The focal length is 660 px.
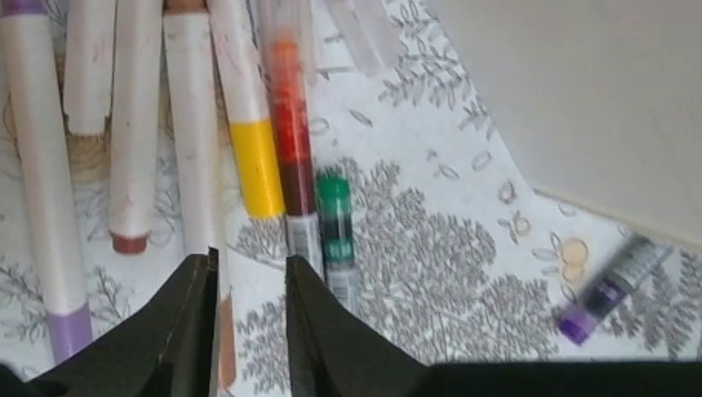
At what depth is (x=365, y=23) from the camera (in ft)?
0.66

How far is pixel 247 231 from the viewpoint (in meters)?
0.21

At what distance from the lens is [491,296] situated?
24.5 cm

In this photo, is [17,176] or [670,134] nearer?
[670,134]

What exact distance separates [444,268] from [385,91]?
0.07 metres

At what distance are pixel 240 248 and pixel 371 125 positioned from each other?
58 millimetres

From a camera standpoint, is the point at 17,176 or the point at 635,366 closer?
the point at 635,366

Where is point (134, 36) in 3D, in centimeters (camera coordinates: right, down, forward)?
(-6.0, -4.5, 17.5)

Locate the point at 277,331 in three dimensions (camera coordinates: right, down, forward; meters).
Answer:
(-0.025, 0.044, 0.220)

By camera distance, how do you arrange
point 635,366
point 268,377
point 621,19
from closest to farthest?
point 635,366
point 621,19
point 268,377

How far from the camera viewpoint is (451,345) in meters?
0.24

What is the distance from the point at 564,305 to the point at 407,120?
95mm

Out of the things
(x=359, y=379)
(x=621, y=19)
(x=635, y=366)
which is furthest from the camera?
(x=621, y=19)

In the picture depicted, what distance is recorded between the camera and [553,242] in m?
0.25

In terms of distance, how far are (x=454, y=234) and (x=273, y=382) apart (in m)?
0.08

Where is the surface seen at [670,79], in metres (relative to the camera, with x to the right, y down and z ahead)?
(0.064, -0.025, 0.144)

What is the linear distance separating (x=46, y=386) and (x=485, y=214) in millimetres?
184

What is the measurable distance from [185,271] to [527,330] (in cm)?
16.2

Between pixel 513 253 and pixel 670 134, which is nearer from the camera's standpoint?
pixel 670 134

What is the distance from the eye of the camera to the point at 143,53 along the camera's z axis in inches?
6.97

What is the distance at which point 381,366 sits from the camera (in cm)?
8.3

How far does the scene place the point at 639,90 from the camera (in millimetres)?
154

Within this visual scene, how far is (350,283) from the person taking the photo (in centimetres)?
21.5
